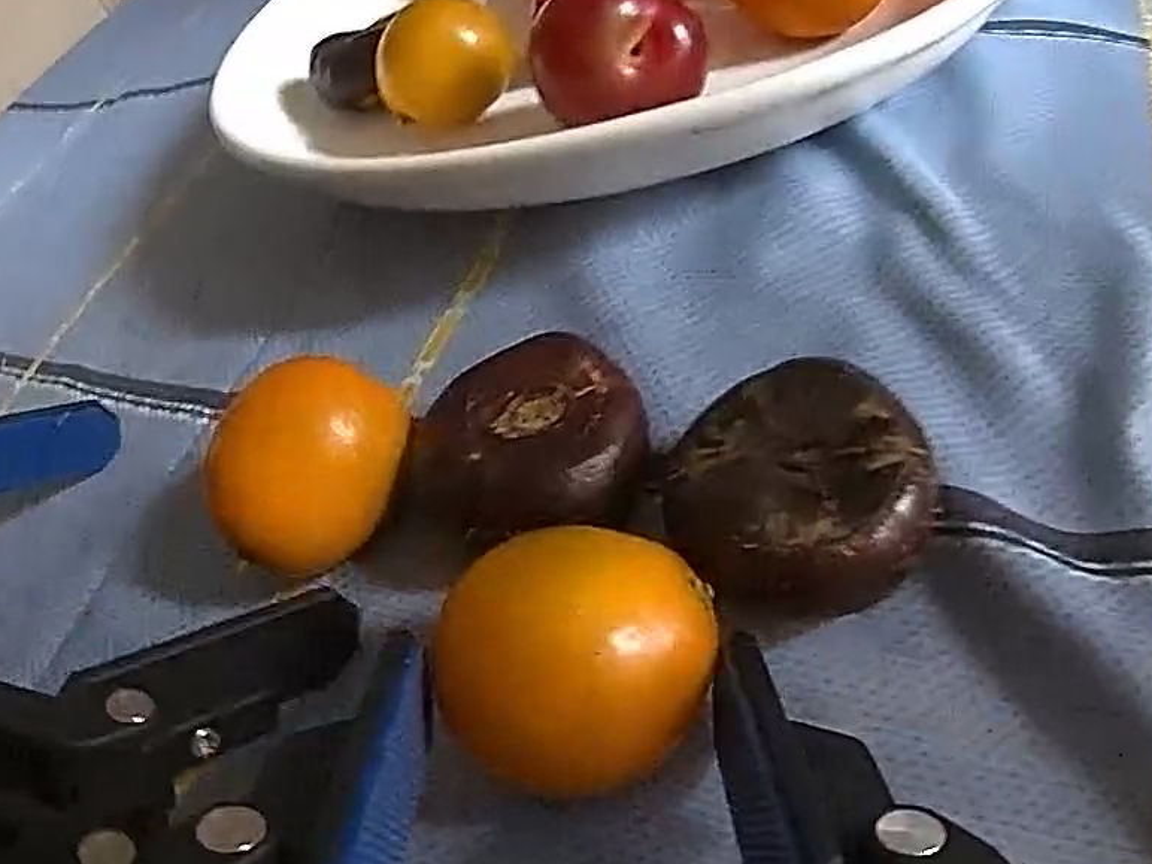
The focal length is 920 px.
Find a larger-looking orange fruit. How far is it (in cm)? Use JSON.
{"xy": [302, 460], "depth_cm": 15.3}
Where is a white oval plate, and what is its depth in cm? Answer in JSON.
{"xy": [884, 67], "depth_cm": 16.6}
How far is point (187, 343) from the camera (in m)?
0.238
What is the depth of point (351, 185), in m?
0.196
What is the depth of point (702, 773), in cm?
12.5
